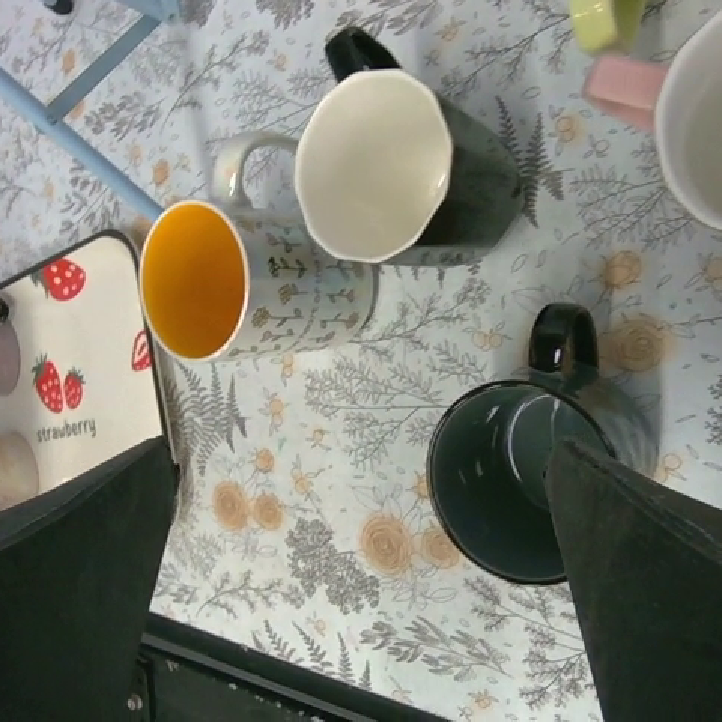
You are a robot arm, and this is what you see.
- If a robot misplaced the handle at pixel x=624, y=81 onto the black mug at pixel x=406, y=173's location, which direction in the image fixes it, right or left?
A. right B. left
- A.
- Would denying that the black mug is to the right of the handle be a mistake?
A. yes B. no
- B.
